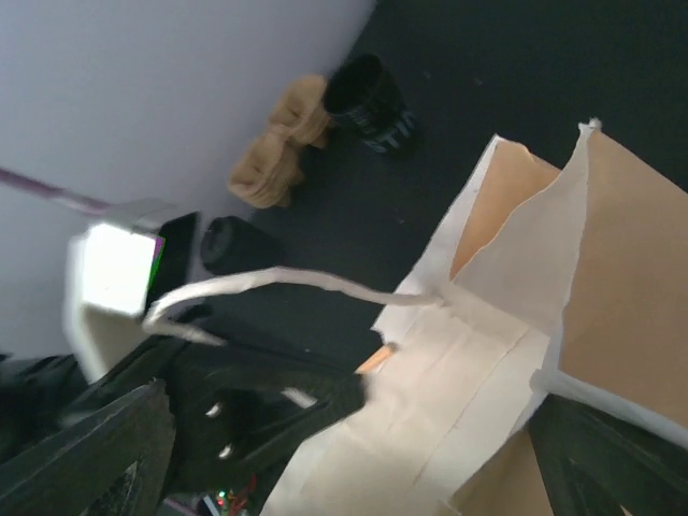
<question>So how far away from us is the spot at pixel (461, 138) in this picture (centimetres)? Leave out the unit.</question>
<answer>51.8</answer>
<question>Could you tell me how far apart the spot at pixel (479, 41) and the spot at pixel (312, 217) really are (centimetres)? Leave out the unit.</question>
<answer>33.2</answer>
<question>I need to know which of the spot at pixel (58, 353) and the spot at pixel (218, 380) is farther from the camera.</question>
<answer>spot at pixel (58, 353)</answer>
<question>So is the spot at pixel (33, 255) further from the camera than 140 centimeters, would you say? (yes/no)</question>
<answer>no</answer>
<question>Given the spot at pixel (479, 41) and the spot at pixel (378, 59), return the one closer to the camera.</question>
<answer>spot at pixel (378, 59)</answer>
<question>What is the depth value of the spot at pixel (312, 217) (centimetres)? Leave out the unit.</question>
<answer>62.5</answer>
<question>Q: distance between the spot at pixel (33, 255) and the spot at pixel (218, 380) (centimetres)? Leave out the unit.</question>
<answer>55.9</answer>
